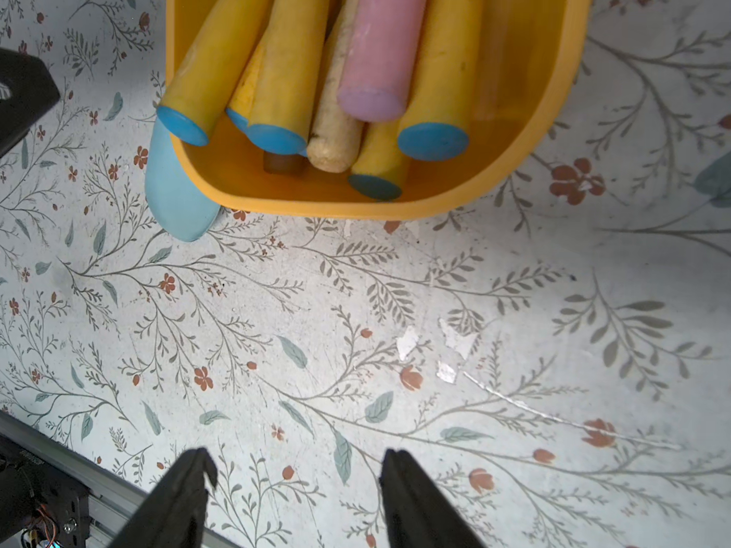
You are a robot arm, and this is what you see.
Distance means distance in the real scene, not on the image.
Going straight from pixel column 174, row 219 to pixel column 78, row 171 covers 5.4 inches.
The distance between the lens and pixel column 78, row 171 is 10.9 inches.
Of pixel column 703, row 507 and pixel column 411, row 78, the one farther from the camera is pixel column 703, row 507.
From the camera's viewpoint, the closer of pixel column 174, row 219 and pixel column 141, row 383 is pixel column 174, row 219.
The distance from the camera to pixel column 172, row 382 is 10.3 inches.
